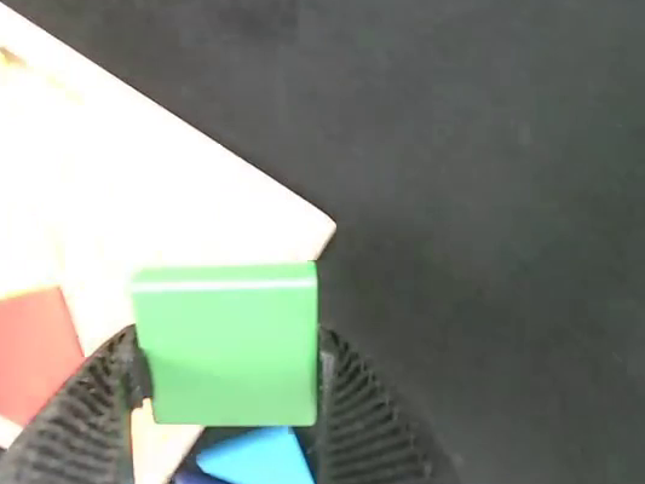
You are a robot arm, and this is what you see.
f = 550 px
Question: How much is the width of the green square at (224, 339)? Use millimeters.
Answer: Around 38 millimeters

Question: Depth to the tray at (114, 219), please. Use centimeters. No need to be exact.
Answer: Around 17 centimeters

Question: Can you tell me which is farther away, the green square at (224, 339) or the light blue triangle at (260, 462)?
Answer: The light blue triangle

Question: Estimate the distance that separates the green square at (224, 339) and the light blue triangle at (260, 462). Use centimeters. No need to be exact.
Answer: Around 9 centimeters

